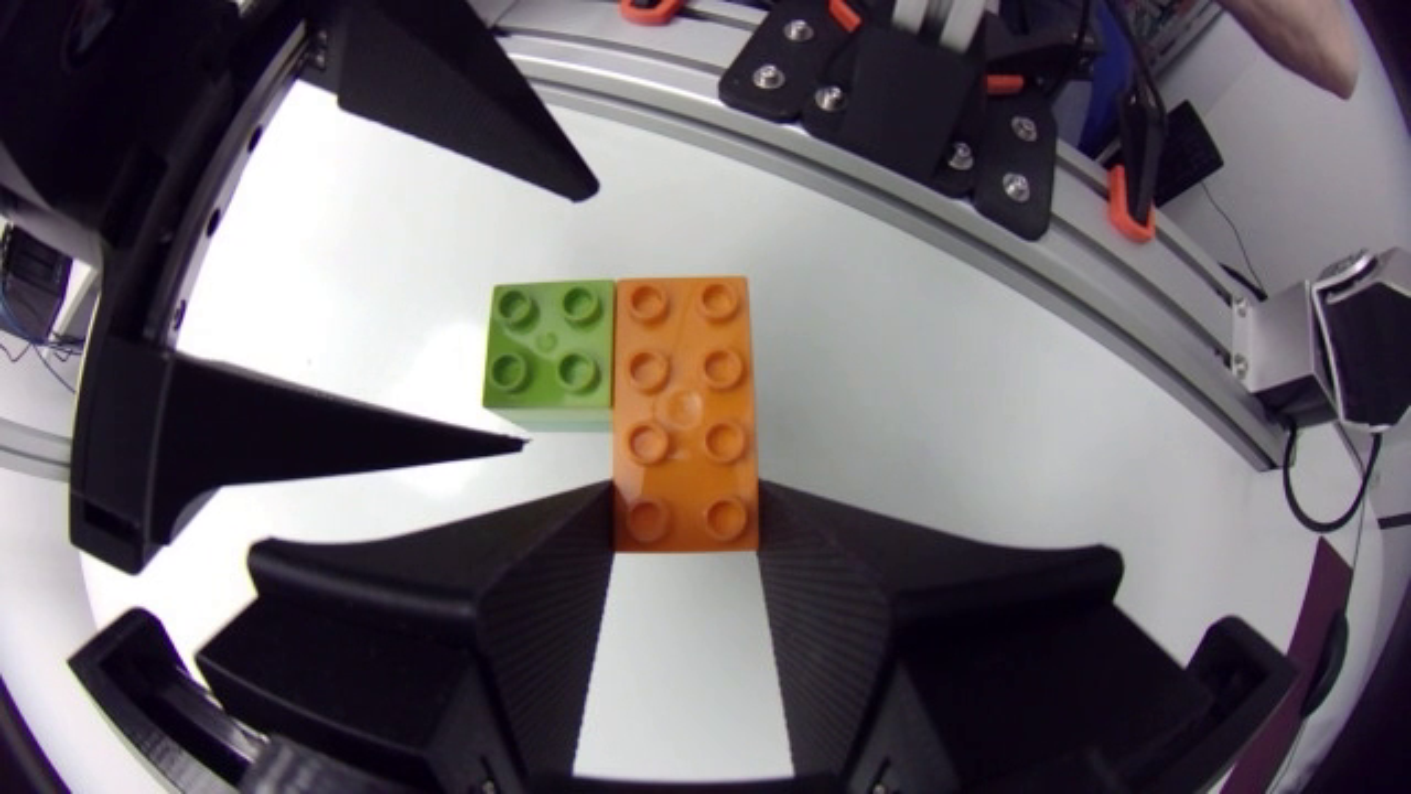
I'm about to grab the orange brick near (684, 371). How wide is it? Answer in centimeters. Use a full sentence.
To grasp the orange brick near (684, 371), the gripper must open about 3.1cm.
Actual length of the orange brick near (684, 371), please. Answer in centimeters. Use a full sentence.
The maximum extent of the orange brick near (684, 371) is roughly 6.3cm.
So how far away from us is the orange brick near (684, 371) in this picture? Answer in centimeters. Tell me briefly.
The scene depth at the orange brick near (684, 371) is 11.5cm.
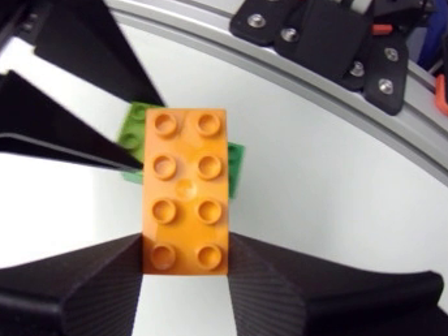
So how far away from us is the green brick near (132, 137) in this picture? Answer in centimeters. Tell me briefly.
The scene depth at the green brick near (132, 137) is 14.2cm.
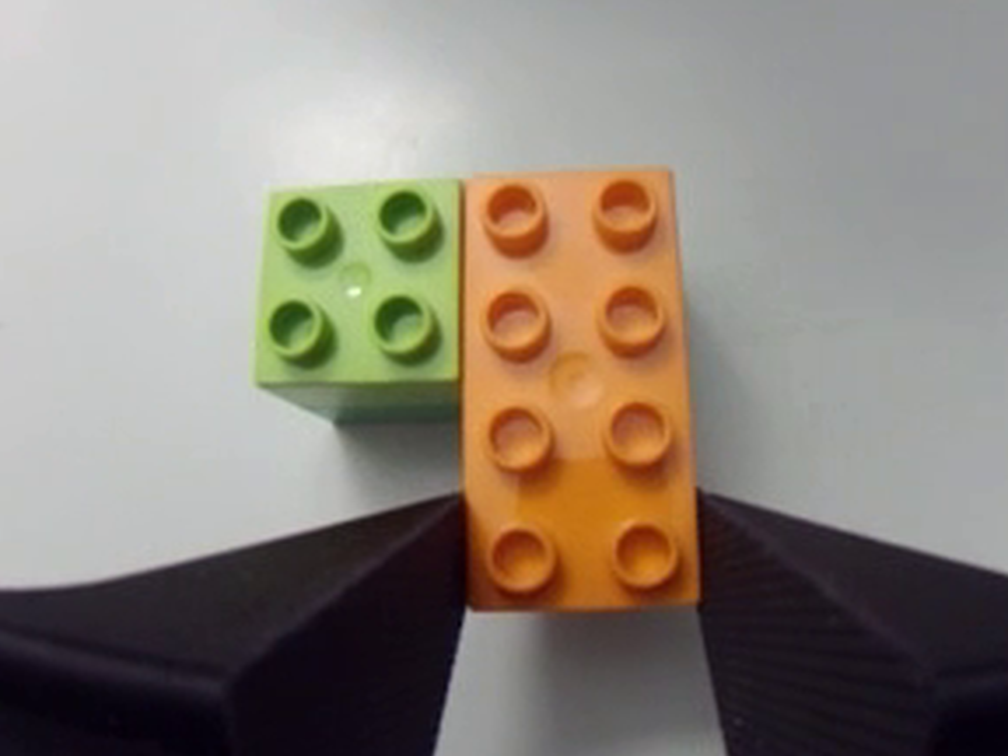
So how far away from us is the orange brick near (579, 348) in this picture? Answer in centimeters. Tell me briefly.
The scene depth at the orange brick near (579, 348) is 11.2cm.
